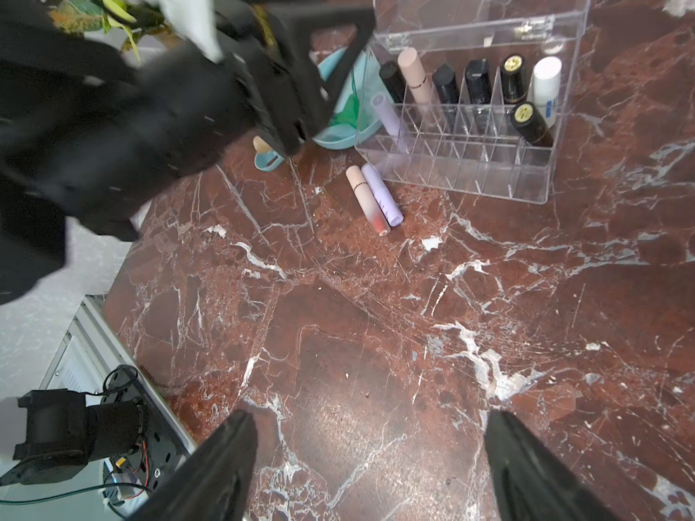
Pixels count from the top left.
If you convert top-origin pixel y to y-up coordinates using y' = height - y, which has the larger y', the pale pink lipstick at (x=367, y=199) or the lilac tube at (x=384, y=117)?
Answer: the lilac tube
Scrolling through this picture from its lower end, which of the lilac tube at (x=384, y=117) or the pale pink lipstick at (x=367, y=199) do you come across first?
Answer: the pale pink lipstick
